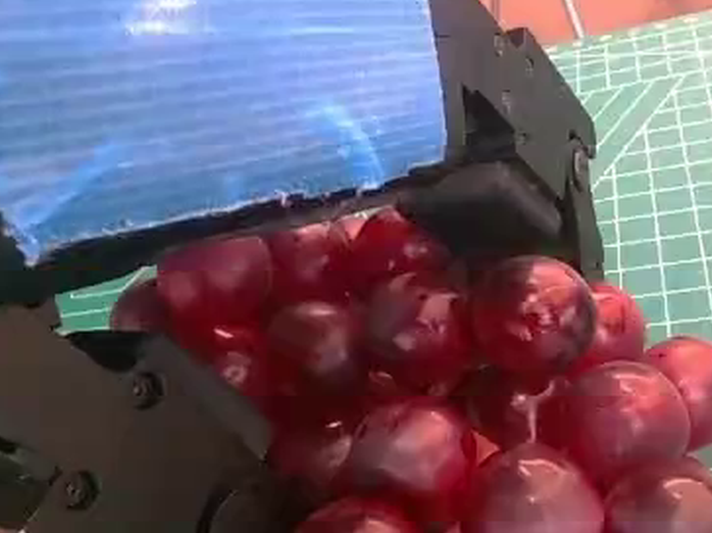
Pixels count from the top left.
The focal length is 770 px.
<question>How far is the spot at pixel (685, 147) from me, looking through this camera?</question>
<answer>22.3cm</answer>
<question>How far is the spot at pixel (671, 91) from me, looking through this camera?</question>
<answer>24.7cm</answer>
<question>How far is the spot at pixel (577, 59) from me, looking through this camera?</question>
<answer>28.3cm</answer>
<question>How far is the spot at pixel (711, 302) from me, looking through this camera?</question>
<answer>17.5cm</answer>
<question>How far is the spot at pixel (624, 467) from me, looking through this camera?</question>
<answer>10.1cm</answer>
